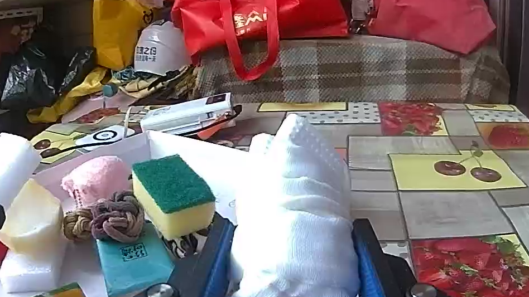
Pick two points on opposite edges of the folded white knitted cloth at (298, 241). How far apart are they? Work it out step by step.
Physical span ≈ 3.6 cm
Endpoints: (238, 233), (354, 250)
Span in the image = sqrt((354 - 238)^2 + (250 - 233)^2) = 117 px
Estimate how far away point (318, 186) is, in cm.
11.3
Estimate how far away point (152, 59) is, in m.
0.873
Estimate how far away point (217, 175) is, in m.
0.363
